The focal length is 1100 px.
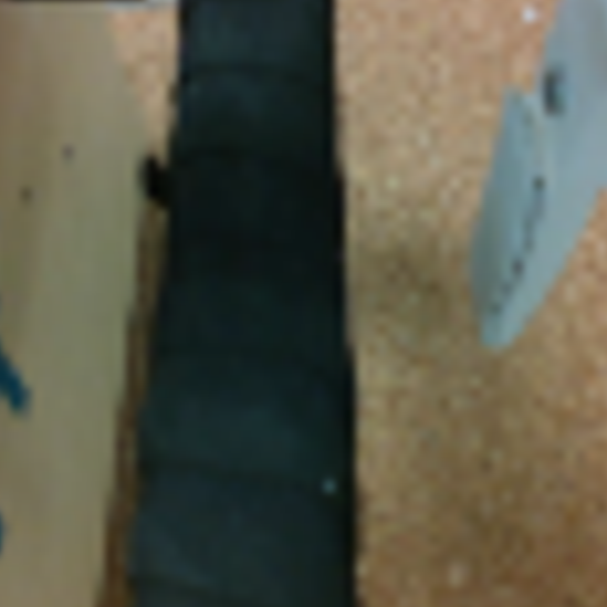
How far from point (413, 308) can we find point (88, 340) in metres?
0.100

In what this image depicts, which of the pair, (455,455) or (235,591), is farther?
(455,455)

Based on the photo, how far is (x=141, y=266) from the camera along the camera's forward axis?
359 mm

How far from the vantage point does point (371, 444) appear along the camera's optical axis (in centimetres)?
31.1

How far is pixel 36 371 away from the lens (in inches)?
10.06

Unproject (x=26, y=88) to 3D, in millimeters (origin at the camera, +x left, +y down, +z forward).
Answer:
(68, -53, 267)

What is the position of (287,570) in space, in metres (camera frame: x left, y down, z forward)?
(0.002, 0.031, 0.129)

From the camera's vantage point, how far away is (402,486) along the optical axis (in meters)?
0.302

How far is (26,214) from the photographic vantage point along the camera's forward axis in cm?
25.7

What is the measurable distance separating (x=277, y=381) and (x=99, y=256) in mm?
183

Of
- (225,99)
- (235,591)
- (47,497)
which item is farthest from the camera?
(47,497)

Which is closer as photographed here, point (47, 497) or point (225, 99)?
point (225, 99)

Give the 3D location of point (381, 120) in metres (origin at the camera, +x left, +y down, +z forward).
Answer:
(-0.027, -0.064, 0.386)

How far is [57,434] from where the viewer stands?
267 mm

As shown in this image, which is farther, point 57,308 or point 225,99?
point 57,308

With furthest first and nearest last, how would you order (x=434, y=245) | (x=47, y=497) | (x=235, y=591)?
(x=434, y=245), (x=47, y=497), (x=235, y=591)

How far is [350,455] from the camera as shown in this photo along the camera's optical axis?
0.143 m

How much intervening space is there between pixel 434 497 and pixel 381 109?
151mm

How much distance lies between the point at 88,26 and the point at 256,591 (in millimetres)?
244

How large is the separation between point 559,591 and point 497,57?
19.9 centimetres

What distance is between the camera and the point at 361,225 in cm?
35.9

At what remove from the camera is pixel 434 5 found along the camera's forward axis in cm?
41.8

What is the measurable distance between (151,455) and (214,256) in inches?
1.24
